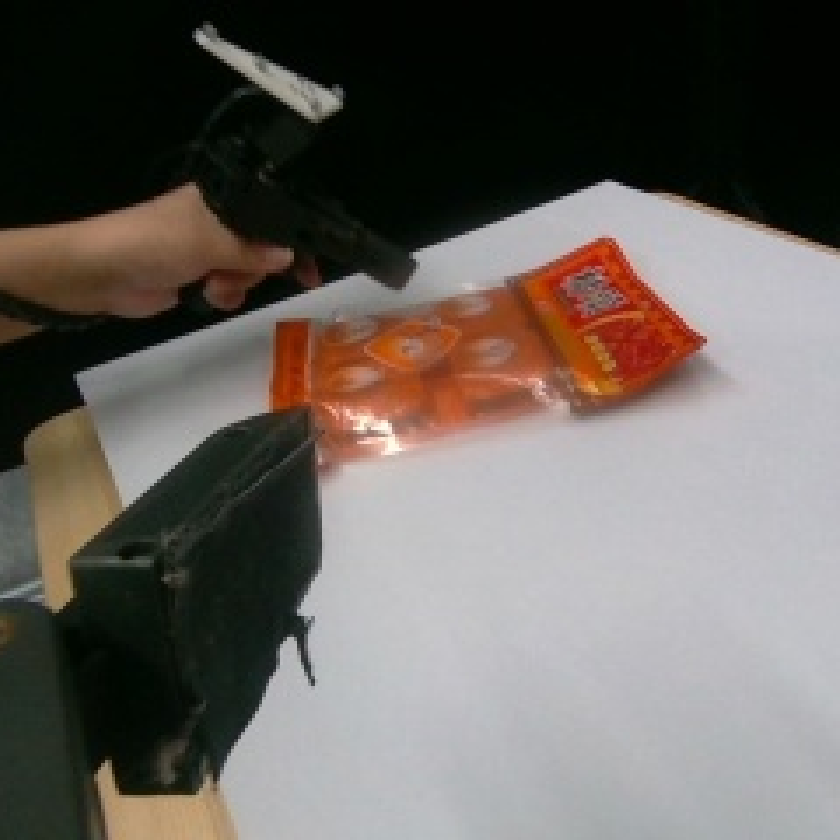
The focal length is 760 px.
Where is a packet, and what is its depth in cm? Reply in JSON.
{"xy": [565, 337], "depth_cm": 49.2}
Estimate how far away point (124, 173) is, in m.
1.10
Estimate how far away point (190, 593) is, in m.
0.07
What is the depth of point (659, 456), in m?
0.40
